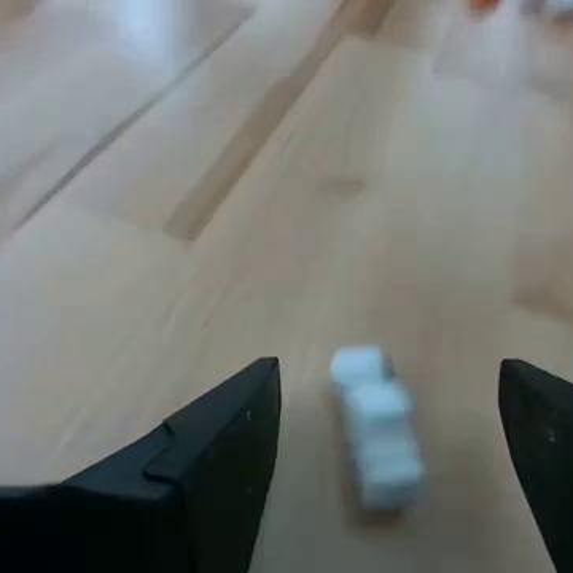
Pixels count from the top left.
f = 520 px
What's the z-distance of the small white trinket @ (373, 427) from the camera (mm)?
The z-distance from the camera to the small white trinket @ (373, 427) is 100 mm.

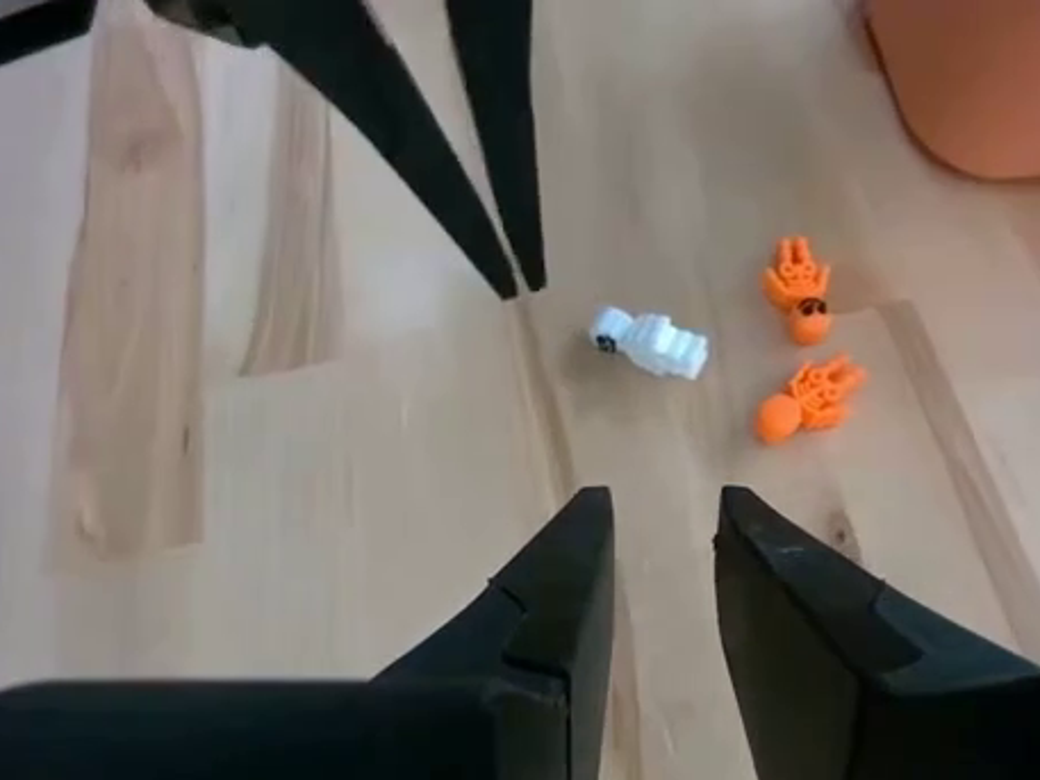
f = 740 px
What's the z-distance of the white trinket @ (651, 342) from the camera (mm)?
The z-distance from the camera to the white trinket @ (651, 342) is 211 mm.

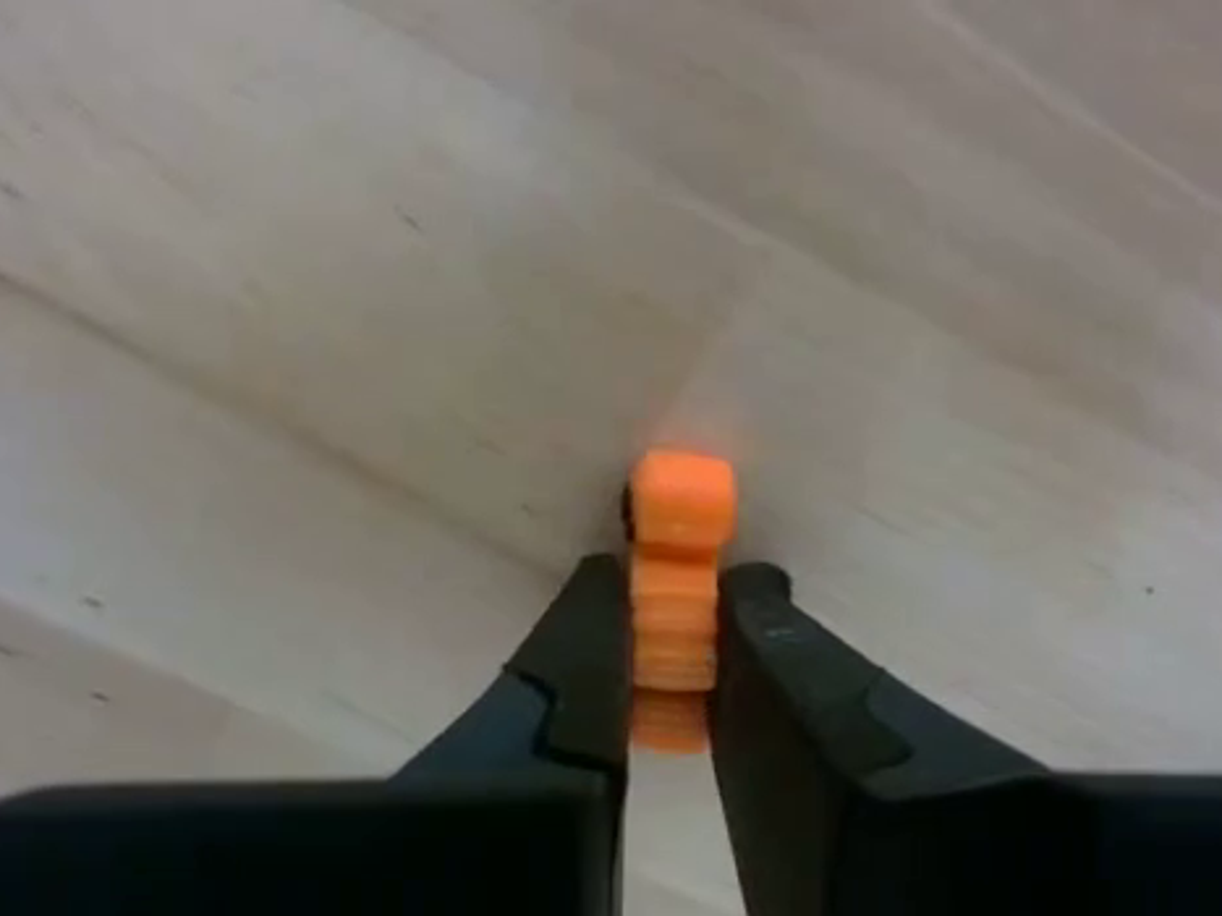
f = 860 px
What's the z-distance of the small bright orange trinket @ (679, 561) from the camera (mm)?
The z-distance from the camera to the small bright orange trinket @ (679, 561) is 100 mm.

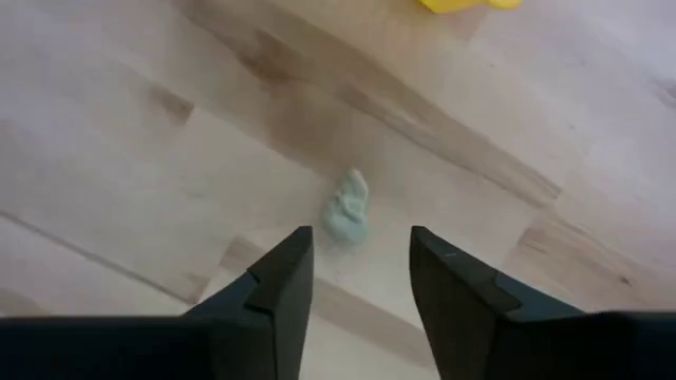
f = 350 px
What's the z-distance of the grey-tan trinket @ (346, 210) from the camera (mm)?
The z-distance from the camera to the grey-tan trinket @ (346, 210) is 165 mm.

